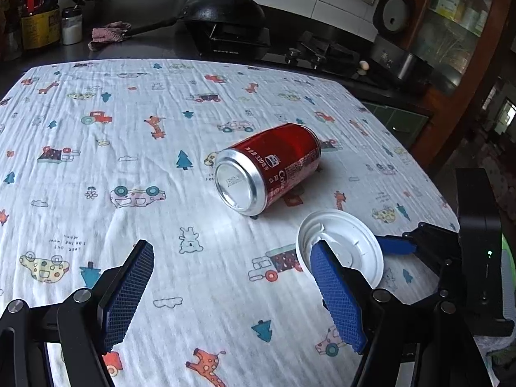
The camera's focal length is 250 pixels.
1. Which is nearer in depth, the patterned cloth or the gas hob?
The patterned cloth.
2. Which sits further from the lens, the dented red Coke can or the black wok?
The black wok.
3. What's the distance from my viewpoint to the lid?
23.6 centimeters.
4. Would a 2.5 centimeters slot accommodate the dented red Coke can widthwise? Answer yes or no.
No.
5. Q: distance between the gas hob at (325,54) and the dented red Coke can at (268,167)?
83.2 centimeters.
